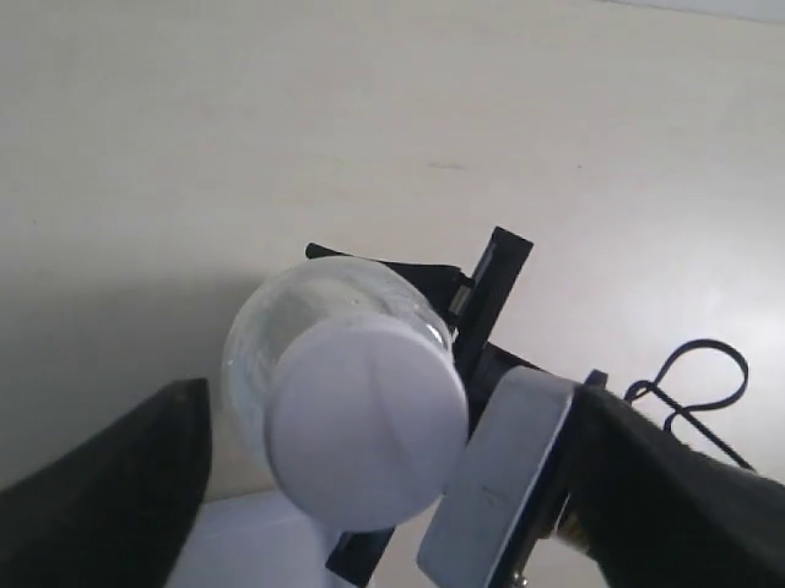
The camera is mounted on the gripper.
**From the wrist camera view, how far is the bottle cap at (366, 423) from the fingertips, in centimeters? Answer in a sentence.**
Measured from the fingertips, the bottle cap at (366, 423) is 0.7 centimeters away.

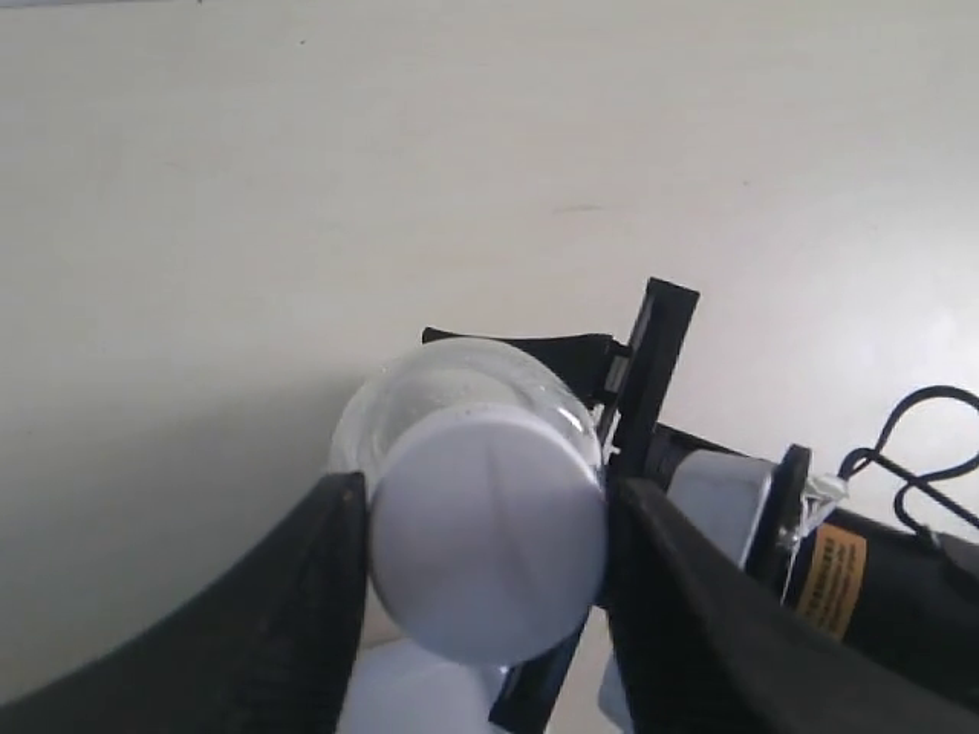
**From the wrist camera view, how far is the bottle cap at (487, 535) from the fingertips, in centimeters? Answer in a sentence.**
Measured from the fingertips, the bottle cap at (487, 535) is 1.8 centimeters away.

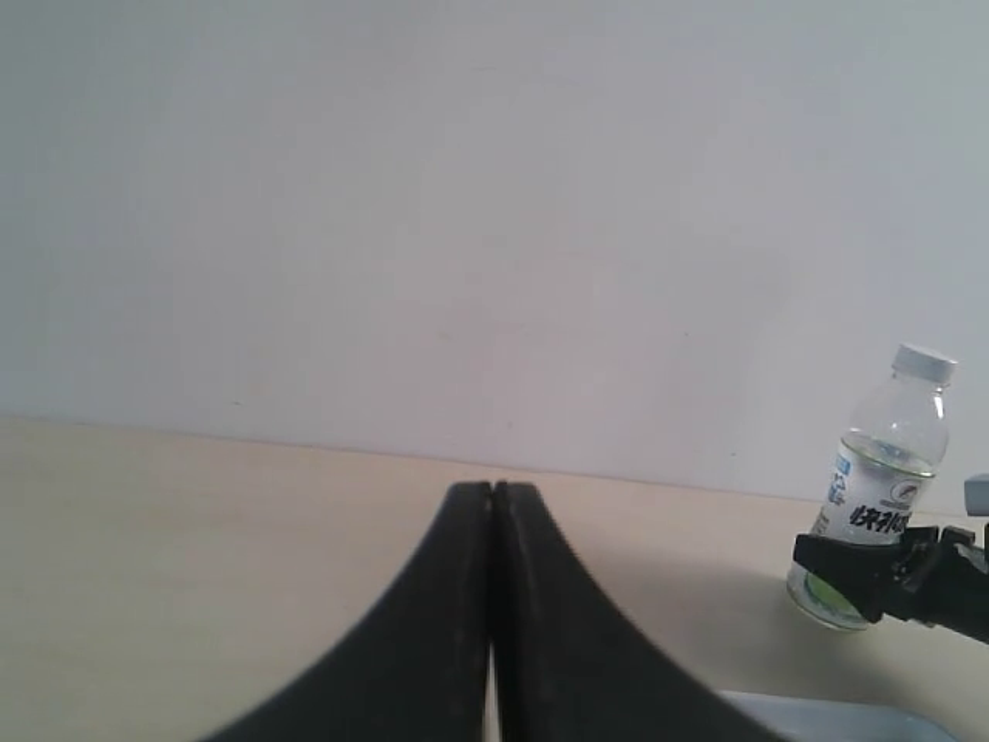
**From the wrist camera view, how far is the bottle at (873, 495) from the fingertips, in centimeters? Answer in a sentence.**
Measured from the fingertips, the bottle at (873, 495) is 44.2 centimeters away.

